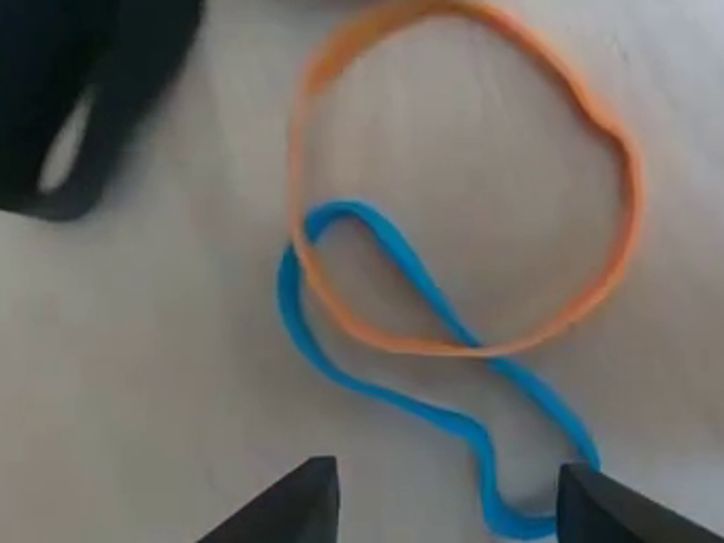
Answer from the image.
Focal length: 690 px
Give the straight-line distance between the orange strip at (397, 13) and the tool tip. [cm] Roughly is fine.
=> 8 centimeters
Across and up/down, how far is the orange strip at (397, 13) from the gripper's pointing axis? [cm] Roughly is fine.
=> 1 centimeter left; 7 centimeters up
